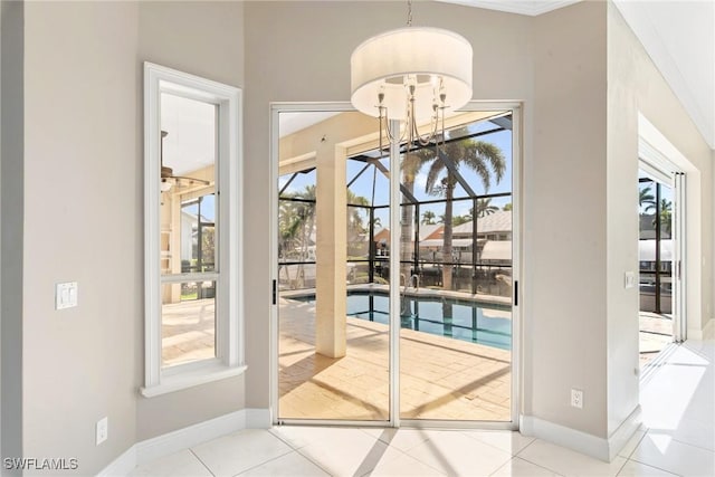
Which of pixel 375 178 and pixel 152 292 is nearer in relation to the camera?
pixel 152 292

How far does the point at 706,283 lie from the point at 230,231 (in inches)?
287

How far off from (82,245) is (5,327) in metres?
0.48

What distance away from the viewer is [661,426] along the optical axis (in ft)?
9.78

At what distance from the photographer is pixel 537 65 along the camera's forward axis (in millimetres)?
2818

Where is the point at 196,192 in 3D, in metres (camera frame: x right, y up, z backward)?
(-1.15, 0.33, -2.81)

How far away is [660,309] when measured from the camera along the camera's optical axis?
258 inches

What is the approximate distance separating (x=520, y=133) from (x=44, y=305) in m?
3.07

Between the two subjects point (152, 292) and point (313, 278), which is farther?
point (313, 278)

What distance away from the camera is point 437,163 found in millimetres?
2982

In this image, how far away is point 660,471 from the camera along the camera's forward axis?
237 centimetres

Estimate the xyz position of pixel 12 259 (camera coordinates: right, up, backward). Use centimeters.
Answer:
(-155, -10, -176)

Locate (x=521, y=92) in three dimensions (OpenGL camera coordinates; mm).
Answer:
(1189, 1064, -2859)

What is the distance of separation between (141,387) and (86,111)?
1642mm

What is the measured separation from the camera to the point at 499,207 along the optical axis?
2953mm

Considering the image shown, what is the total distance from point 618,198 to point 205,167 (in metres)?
2.91

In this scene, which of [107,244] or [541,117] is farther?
[541,117]

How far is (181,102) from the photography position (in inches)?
108

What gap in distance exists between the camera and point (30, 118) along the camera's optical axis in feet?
5.85

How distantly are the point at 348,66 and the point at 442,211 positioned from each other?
1.29 meters

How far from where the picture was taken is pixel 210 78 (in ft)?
8.99
